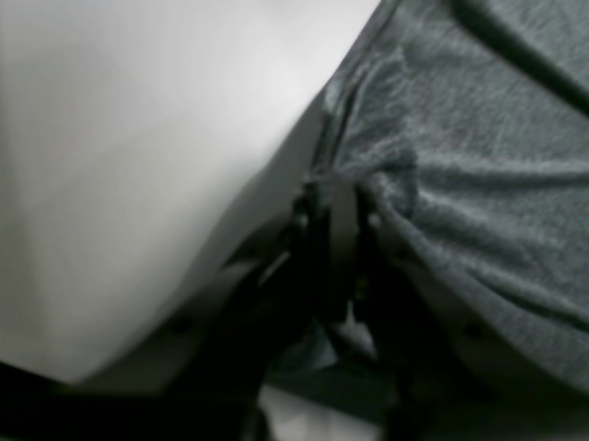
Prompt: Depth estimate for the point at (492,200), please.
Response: 19.5 cm.

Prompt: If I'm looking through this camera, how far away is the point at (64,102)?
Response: 14.5 cm.

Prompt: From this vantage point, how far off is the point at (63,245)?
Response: 14.5 cm.

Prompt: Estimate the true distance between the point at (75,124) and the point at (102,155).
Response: 1.5 cm.

